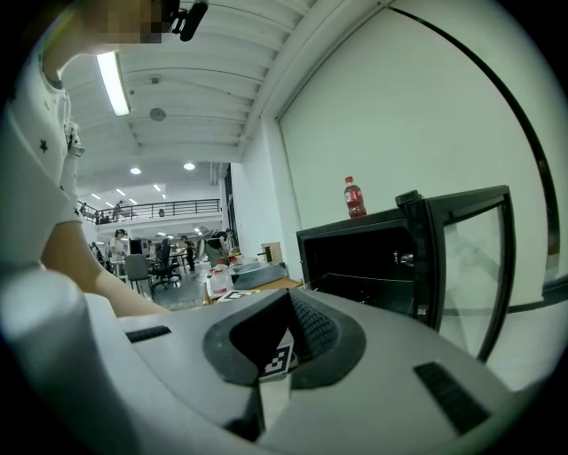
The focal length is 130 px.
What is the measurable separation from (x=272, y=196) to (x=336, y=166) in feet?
2.332

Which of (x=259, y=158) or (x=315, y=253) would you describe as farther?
(x=259, y=158)

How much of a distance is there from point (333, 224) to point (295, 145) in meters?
1.263

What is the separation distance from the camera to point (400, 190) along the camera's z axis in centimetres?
57.6

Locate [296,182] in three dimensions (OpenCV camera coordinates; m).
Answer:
(0.100, -0.403, 1.338)

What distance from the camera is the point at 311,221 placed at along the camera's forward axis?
3.975 ft

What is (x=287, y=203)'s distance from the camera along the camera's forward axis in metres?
1.330

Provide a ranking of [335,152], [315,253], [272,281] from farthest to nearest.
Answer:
1. [272,281]
2. [335,152]
3. [315,253]

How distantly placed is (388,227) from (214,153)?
261.9 cm

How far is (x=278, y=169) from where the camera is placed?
4.453 feet

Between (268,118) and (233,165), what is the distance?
1758 millimetres

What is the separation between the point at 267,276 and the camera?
3.630 feet

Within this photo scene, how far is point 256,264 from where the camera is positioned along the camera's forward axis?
1.441m

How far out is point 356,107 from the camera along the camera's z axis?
68.5cm

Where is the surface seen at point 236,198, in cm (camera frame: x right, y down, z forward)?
(-113.0, -52.6, 287.6)

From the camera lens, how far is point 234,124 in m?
1.758

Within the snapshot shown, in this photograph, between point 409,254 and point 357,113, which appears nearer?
point 409,254
